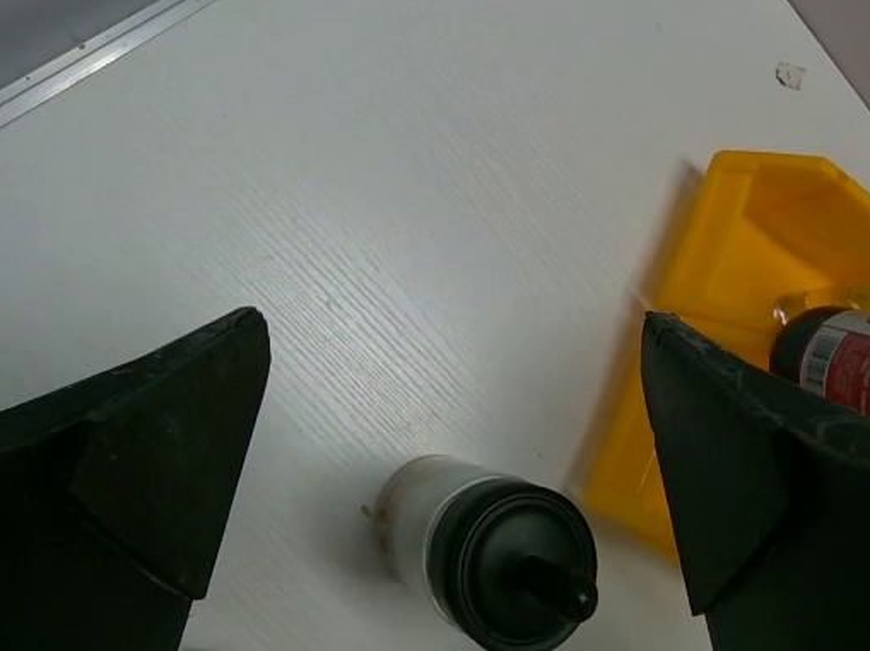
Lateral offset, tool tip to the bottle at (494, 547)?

0.012 m right

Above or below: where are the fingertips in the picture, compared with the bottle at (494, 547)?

above

